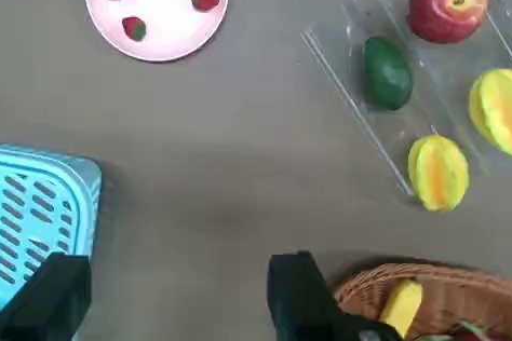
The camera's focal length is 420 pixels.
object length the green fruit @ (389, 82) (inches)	3.4
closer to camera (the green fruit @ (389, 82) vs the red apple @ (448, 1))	red apple
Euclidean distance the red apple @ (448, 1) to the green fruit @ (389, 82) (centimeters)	11.8
